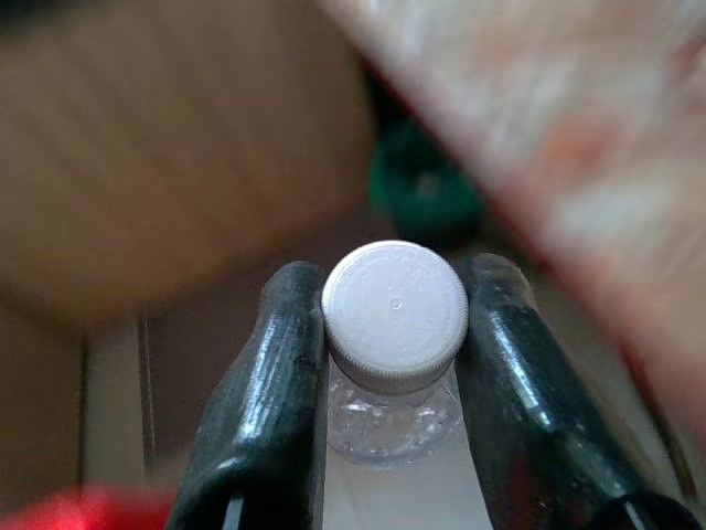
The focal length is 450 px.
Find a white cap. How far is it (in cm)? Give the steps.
Location: (393, 298)
Edge pixels: (394, 241), (394, 393)
Apparent size = 393 - 241 = 152 px
Physical size: about 2.9 cm
Distance from the camera = focal length * physical size / apparent size = 450 * 2.9 / 152 = 8.6 cm
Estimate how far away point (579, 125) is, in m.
0.253
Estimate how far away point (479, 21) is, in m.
0.340
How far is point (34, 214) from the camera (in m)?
0.825
